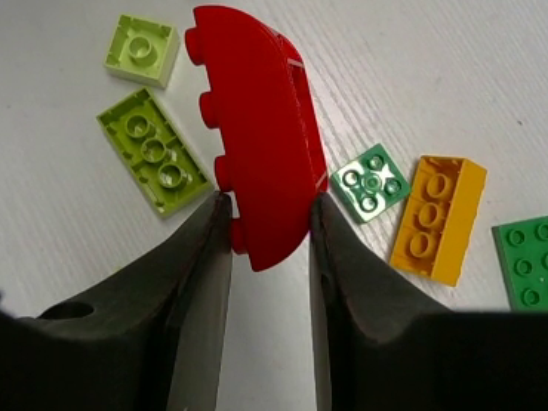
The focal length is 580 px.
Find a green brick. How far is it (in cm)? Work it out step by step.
Location: (156, 155)
Opposite edges: (120, 103), (188, 203)
Size in the image = sqrt((188 - 120)**2 + (203 - 103)**2) = 121 px
True size ~ 6.7 cm
Distance from the camera = focal length * true size / size in the image = 580 * 6.7 / 121 = 32.1 cm
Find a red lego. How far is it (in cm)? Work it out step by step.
Location: (258, 102)
Opposite edges: (234, 9), (289, 253)
Size in the image = sqrt((289 - 234)**2 + (253 - 9)**2) = 250 px
True size ~ 5.8 cm
Distance from the camera = focal length * true size / size in the image = 580 * 5.8 / 250 = 13.5 cm
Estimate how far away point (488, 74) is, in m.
0.340
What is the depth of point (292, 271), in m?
0.317
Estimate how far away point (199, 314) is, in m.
0.097
